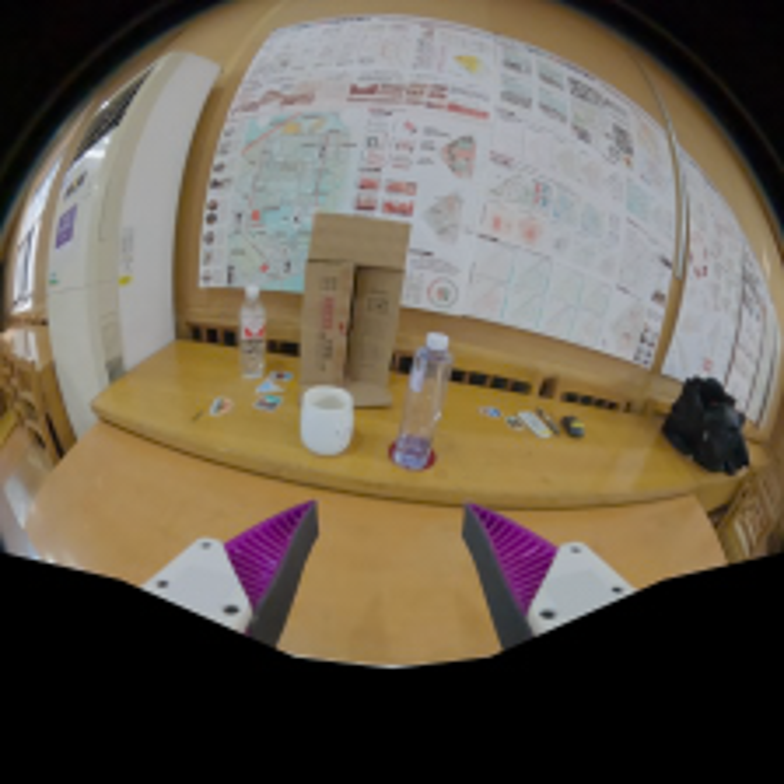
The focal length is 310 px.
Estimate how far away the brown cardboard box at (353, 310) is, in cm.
71.1
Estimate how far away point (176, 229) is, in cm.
71.1
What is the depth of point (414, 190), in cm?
69.7
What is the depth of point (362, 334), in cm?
73.1
